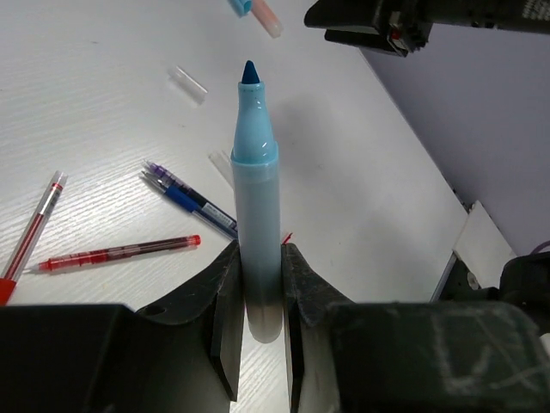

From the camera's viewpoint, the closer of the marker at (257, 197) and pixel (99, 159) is the marker at (257, 197).
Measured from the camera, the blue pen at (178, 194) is 291 millimetres away.
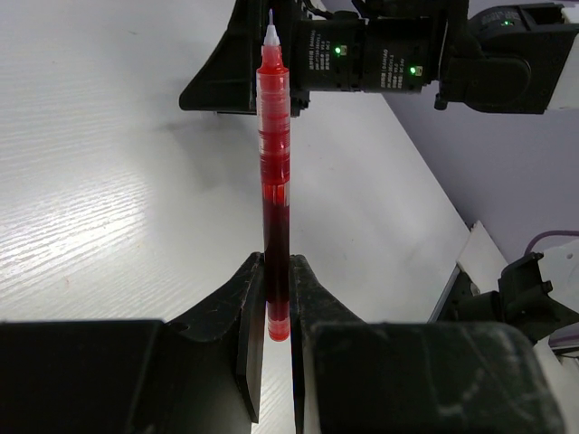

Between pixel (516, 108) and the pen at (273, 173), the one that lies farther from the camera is pixel (516, 108).
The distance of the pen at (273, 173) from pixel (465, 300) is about 485 millimetres.
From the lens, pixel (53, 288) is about 222 millimetres away.
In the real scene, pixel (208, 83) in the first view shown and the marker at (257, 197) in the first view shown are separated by 310 millimetres, point to point.
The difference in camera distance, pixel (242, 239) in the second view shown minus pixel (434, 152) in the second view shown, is -396 millimetres.
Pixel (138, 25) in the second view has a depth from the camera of 356 millimetres.
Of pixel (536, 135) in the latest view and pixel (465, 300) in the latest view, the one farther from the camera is pixel (536, 135) in the latest view.
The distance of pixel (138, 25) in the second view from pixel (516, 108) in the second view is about 355 millimetres.
